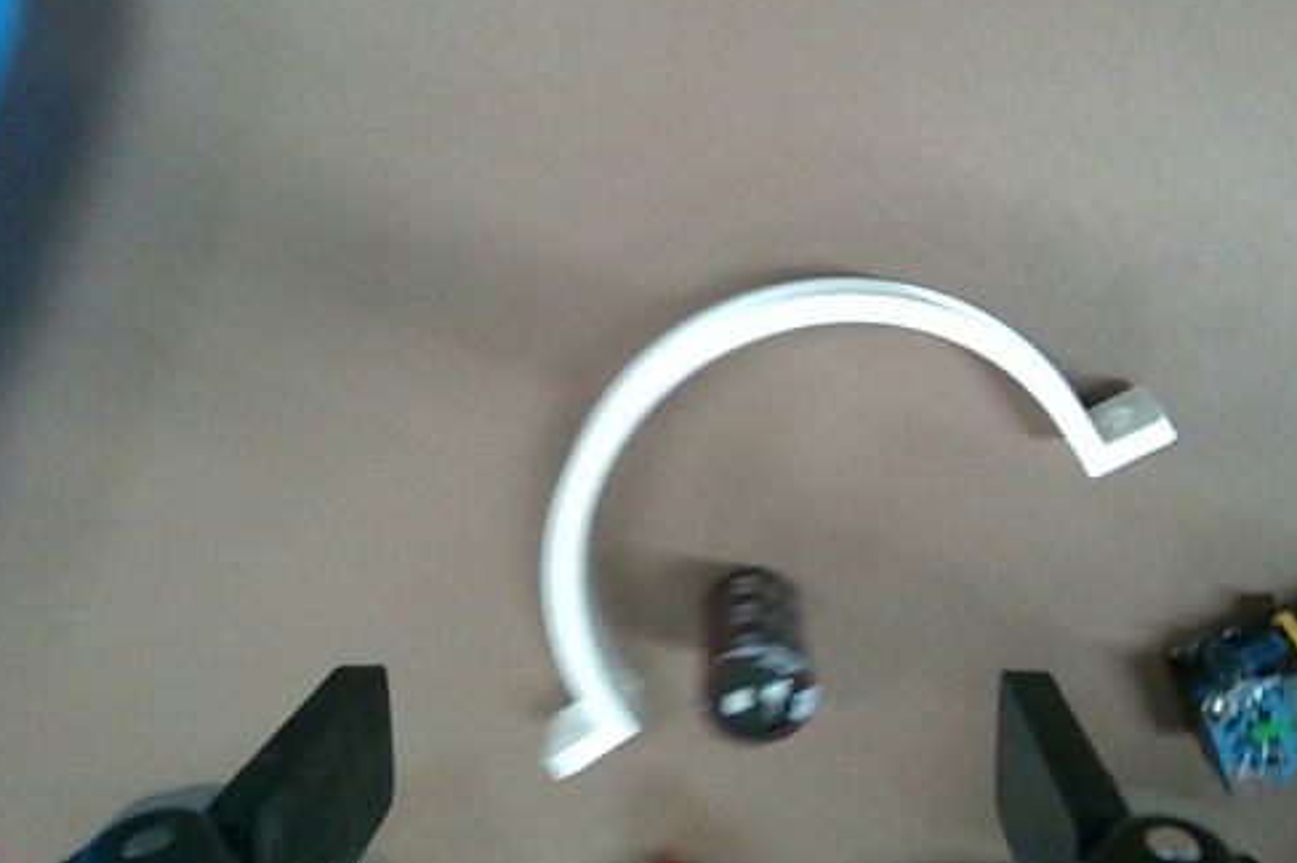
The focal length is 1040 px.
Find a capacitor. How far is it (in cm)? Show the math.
Position in the image: (763, 648)
Endpoints: (707, 656), (810, 656)
Apparent size = 810 - 707 = 103 px
Actual size ≈ 2.7 cm
Distance from the camera = focal length * actual size / apparent size = 1040 * 2.7 / 103 = 27.3 cm
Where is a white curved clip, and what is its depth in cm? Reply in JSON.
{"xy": [699, 355], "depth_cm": 26.6}
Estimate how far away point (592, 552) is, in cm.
30.2
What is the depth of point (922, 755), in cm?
32.3
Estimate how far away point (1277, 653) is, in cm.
29.8
